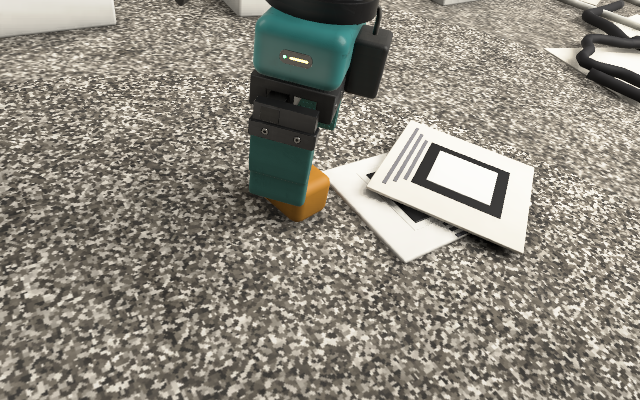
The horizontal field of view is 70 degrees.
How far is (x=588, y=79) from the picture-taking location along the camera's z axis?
2.508ft

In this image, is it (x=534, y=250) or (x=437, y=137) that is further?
(x=437, y=137)

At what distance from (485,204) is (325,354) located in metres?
0.228

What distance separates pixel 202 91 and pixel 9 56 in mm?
225

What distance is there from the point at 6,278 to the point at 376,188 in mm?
299

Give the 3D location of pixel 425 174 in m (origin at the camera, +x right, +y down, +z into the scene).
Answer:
(0.106, -0.026, 0.463)

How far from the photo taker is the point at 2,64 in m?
0.517

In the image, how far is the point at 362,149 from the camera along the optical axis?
1.645 feet

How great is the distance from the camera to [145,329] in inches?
11.88

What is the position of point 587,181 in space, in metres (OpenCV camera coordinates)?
(0.306, -0.021, 0.524)

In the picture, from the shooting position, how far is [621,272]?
16.40 inches

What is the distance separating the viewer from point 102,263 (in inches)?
13.22

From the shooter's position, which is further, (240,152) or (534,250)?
(240,152)

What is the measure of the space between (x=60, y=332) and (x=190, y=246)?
105 millimetres

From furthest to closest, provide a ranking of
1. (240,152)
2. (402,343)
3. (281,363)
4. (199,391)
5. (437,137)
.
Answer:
(437,137) → (240,152) → (402,343) → (281,363) → (199,391)

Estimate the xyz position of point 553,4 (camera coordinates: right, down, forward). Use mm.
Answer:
(559, -468, 1098)

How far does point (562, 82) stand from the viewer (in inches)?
29.00

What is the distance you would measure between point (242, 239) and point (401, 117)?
0.943 ft

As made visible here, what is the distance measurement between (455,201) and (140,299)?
0.949 ft

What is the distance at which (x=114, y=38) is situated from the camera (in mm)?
608

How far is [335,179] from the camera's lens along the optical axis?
44.6 centimetres

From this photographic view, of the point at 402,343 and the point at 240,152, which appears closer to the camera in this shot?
the point at 402,343

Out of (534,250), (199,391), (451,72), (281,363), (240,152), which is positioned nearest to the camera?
(199,391)
